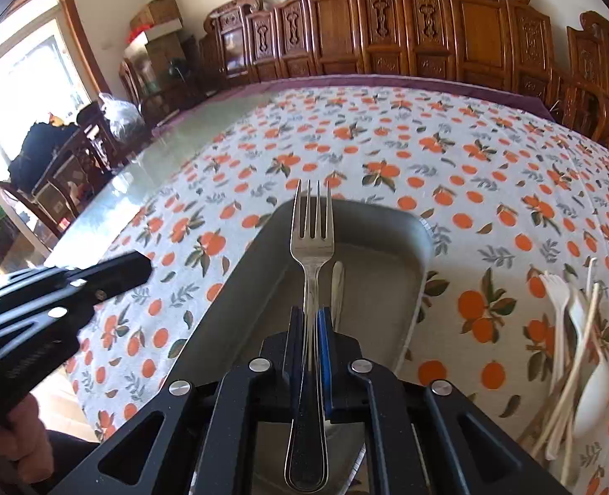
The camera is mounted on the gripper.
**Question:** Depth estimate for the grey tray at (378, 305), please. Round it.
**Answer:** I'd say 19 centimetres.

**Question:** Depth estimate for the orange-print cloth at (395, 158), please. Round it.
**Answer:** I'd say 31 centimetres.

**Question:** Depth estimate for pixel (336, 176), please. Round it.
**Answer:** I'd say 31 centimetres.

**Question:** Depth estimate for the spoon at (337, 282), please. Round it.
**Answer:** I'd say 20 centimetres.

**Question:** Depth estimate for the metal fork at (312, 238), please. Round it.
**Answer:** I'd say 16 centimetres.

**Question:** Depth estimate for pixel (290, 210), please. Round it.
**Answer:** I'd say 21 centimetres.

